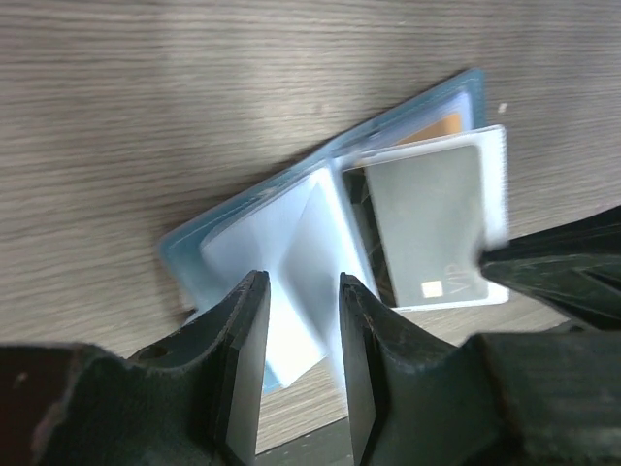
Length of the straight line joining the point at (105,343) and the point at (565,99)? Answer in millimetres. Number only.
260

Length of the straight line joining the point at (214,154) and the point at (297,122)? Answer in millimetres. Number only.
34

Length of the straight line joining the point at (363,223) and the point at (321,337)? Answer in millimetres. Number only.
56

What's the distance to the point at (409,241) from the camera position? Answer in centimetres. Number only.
17.0

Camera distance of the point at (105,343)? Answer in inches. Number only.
5.9

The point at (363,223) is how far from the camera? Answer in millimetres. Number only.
167

